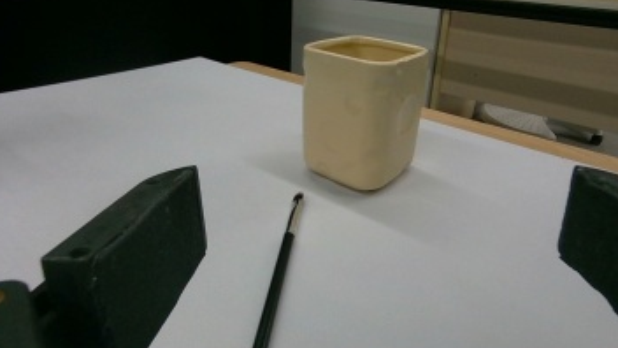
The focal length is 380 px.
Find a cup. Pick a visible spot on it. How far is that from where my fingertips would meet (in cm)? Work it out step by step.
Where the fingertips would meet: at (377, 178), depth ≈ 11.2 cm
Cup: at (364, 87), depth ≈ 26.9 cm
Ahead = object depth - fingertip depth = 26.9 - 11.2 = 15.7 cm
Right of the fingertips ≈ 0.3 cm
Down from the fingertips ≈ -5.5 cm
Total distance = √(ahead² + right² + down²) = √(15.7² + 0.3² + (-5.5)²) = 16.6 cm
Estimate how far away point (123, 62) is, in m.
1.063
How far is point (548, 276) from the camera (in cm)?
23.7
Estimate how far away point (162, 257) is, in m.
0.073
